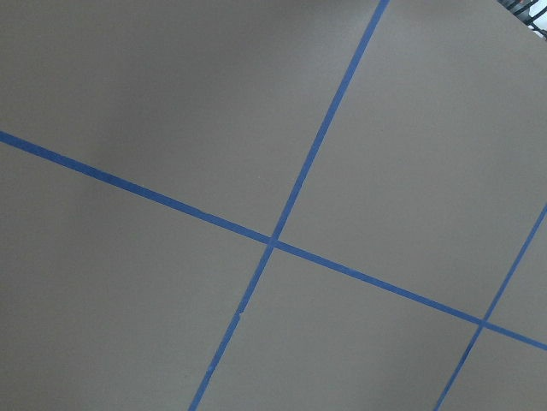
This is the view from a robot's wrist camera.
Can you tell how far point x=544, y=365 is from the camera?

around 28 in

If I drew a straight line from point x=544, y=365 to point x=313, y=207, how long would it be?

around 22 in

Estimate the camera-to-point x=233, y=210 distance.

around 19 in

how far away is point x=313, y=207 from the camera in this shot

around 20 in

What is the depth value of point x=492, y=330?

around 26 in

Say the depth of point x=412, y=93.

around 20 in

